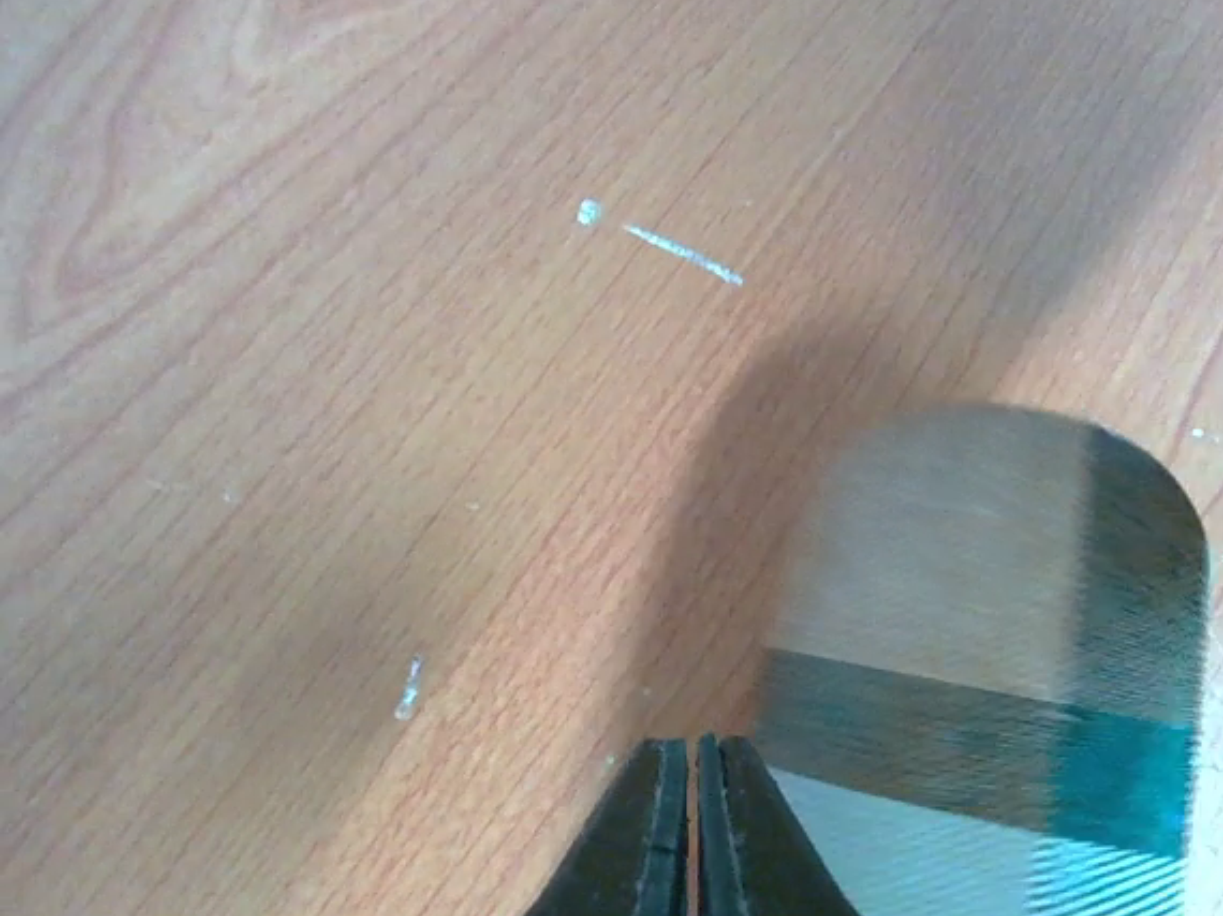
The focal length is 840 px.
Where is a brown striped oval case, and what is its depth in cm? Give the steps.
Pixel: (975, 736)
Opposite edges: (764, 682), (1196, 720)
Apparent span = sqrt((1196 - 764)**2 + (720 - 682)**2) = 434 px
Real span ~ 8.0 cm
Depth = focal length * real span / apparent span = 840 * 8.0 / 434 = 15.5 cm
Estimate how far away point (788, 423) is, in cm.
15.7
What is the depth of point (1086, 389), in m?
0.168
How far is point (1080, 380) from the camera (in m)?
0.168
